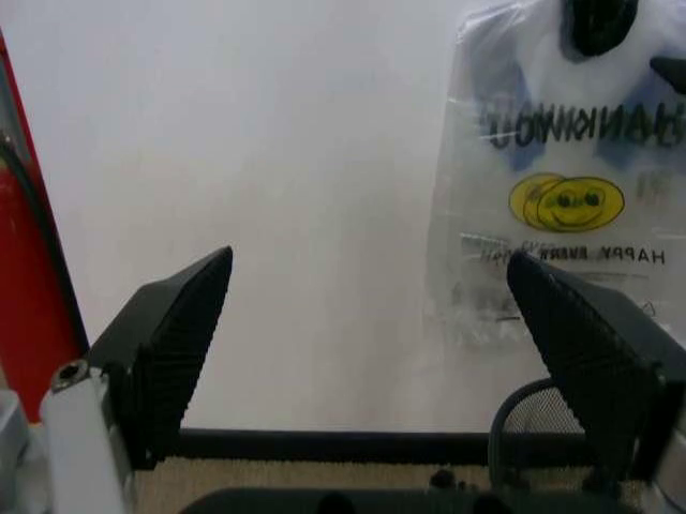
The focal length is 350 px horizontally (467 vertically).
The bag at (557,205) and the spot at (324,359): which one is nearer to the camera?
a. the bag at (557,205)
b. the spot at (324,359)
a
